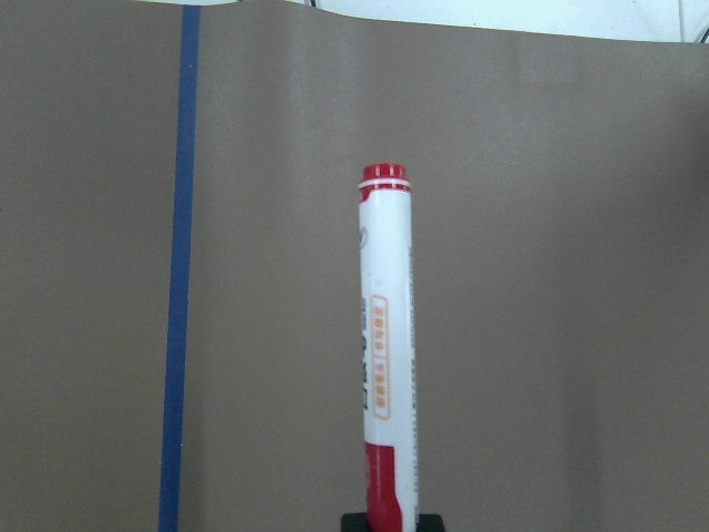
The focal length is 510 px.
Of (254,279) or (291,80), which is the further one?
(291,80)

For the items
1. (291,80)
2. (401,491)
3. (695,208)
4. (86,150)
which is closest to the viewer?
(401,491)

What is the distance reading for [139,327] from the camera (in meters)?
0.293

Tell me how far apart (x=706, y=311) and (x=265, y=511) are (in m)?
0.314

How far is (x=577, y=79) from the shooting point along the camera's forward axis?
0.361 meters

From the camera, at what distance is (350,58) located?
1.116 ft

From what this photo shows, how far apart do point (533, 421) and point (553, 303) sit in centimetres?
7.6

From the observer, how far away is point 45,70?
0.995 feet

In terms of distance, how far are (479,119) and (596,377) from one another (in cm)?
18.5

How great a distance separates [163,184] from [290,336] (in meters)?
0.118

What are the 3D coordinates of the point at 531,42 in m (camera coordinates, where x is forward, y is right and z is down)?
(0.359, 0.123, -0.158)

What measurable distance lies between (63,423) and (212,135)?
185 millimetres

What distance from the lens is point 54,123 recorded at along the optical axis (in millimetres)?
300

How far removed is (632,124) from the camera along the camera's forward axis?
1.188 feet

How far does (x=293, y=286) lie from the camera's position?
31.3cm

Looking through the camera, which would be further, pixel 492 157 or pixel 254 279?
pixel 492 157

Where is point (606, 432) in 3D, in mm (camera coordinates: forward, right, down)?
(326, 160, 104)

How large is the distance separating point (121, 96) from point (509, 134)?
24.8 cm

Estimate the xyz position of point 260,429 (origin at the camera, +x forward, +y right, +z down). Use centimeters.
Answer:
(29.8, -5.4, 9.3)

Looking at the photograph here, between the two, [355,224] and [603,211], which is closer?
[355,224]

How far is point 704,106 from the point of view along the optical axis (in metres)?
0.373

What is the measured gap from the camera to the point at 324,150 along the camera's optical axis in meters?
0.329

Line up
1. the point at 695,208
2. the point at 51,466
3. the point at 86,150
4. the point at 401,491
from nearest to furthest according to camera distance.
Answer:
the point at 401,491
the point at 51,466
the point at 86,150
the point at 695,208
